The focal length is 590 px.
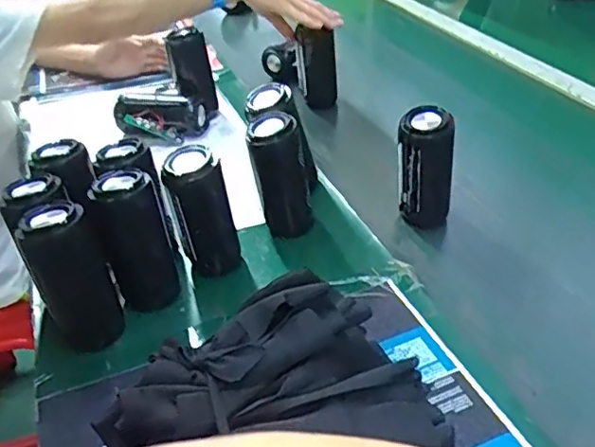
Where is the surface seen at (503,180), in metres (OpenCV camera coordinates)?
(0.277, -0.058, 0.798)

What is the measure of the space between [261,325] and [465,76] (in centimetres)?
82.8

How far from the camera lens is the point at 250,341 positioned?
1.511ft

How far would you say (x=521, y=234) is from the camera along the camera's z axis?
0.693 meters

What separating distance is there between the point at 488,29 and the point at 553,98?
2.575 feet

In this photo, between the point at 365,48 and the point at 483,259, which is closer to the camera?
the point at 483,259

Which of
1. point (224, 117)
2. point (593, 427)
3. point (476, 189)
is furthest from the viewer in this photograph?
point (224, 117)

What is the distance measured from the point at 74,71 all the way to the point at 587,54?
1148 millimetres

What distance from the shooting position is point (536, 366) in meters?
0.550

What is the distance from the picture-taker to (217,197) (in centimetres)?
61.6

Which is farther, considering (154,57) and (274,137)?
(154,57)

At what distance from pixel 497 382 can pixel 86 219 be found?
0.403m

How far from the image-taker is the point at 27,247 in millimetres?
520

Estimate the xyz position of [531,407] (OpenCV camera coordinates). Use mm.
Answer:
(204, 161, 518)

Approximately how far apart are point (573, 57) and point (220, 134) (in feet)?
3.133

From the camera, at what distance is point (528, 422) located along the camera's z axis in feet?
1.660

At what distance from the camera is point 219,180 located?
0.603 m

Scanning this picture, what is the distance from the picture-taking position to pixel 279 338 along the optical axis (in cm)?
46.0

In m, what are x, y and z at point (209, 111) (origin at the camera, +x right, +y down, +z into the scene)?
(-0.134, -0.171, 0.904)

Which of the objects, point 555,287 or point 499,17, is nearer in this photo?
point 555,287

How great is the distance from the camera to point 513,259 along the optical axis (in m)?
0.671

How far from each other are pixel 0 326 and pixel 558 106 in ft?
3.233

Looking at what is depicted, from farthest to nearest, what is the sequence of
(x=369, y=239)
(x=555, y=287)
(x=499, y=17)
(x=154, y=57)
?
(x=499, y=17) > (x=154, y=57) > (x=369, y=239) > (x=555, y=287)
